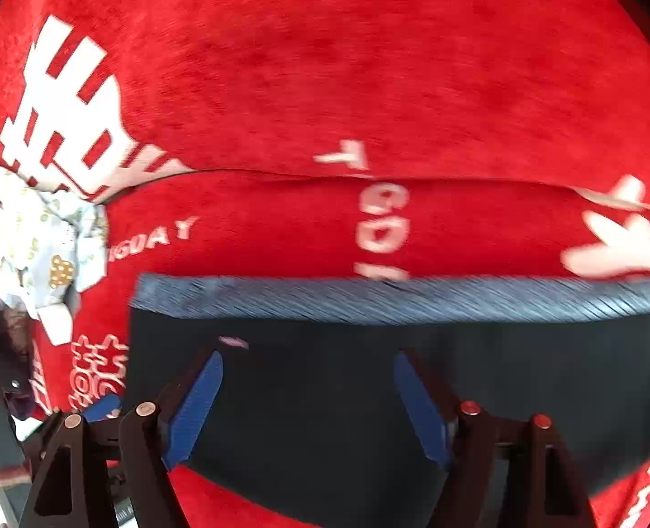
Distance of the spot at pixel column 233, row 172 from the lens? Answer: 26.5 centimeters from the camera.
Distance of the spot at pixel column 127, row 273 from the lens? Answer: 28.7 centimeters from the camera.
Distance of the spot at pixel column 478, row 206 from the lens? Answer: 19.8 centimeters from the camera.
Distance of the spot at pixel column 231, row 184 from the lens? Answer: 27.1 centimeters from the camera.
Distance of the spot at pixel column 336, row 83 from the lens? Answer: 13.9 centimeters from the camera.
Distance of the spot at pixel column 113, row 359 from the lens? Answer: 25.7 centimeters from the camera.
